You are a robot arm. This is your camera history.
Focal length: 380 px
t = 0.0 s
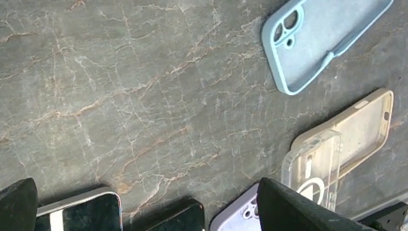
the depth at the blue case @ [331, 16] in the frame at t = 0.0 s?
35.9 cm

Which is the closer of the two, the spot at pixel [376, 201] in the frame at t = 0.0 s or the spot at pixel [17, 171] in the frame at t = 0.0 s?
The spot at pixel [17, 171] in the frame at t = 0.0 s

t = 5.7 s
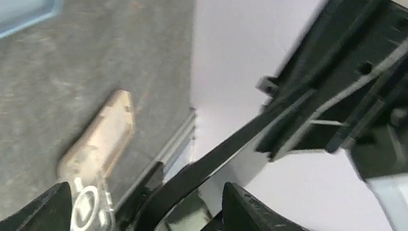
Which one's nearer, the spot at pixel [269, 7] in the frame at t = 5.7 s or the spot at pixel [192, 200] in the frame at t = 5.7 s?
The spot at pixel [192, 200] in the frame at t = 5.7 s

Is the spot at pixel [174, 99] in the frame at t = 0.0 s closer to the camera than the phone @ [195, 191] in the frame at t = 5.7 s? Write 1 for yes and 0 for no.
0

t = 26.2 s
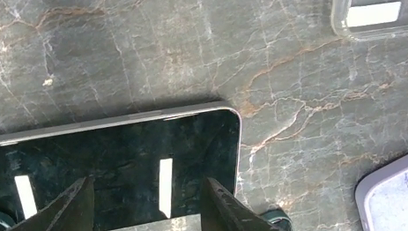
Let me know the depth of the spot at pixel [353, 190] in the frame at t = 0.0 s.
49.6 cm

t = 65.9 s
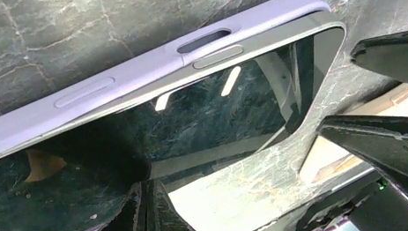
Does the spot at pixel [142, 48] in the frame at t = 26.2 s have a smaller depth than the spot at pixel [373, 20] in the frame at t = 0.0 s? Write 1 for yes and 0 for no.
1

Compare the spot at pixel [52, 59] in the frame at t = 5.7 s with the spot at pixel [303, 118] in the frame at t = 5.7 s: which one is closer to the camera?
The spot at pixel [303, 118] in the frame at t = 5.7 s

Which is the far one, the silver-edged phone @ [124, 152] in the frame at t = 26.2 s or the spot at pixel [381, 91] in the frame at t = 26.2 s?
The spot at pixel [381, 91] in the frame at t = 26.2 s

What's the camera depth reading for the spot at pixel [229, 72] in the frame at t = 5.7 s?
79.8 cm

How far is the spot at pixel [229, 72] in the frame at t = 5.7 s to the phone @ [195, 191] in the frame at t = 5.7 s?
66.9 cm

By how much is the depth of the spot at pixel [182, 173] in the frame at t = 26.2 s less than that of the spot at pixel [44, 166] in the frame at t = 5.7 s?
14.7 cm

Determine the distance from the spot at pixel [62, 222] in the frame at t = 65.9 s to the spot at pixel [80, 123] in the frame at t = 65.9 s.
5.4 cm

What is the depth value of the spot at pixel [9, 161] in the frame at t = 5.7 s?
31.0 cm

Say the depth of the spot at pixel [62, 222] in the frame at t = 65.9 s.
13.5 cm

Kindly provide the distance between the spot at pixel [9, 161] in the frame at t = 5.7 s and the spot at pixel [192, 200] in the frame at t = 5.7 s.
23.4 cm

